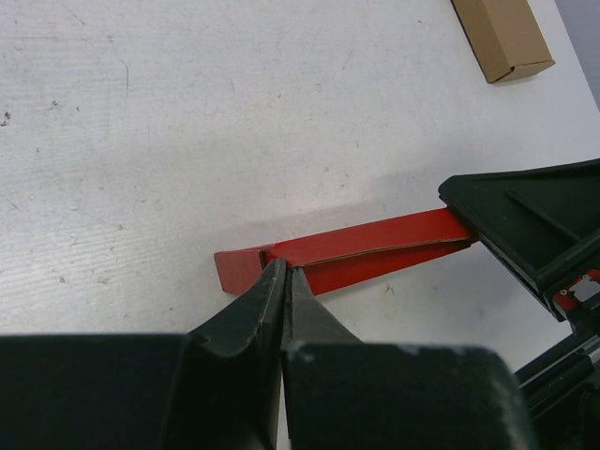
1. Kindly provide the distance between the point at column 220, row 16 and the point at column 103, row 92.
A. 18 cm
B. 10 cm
B
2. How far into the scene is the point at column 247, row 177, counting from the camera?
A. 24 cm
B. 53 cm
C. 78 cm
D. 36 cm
A
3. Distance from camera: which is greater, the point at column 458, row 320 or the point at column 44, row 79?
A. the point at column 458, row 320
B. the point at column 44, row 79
A
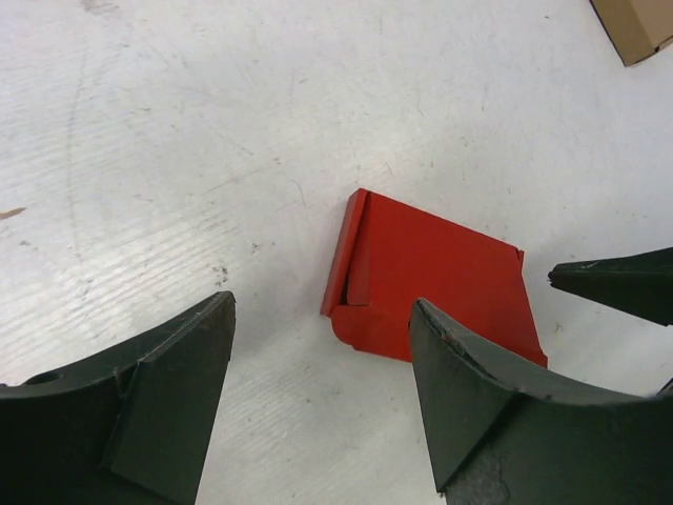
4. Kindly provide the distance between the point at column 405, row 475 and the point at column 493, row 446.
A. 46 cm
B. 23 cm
B
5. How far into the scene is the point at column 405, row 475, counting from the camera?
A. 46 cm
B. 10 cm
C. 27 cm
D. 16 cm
C
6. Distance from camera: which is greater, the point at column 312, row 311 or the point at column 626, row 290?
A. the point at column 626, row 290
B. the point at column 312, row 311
B
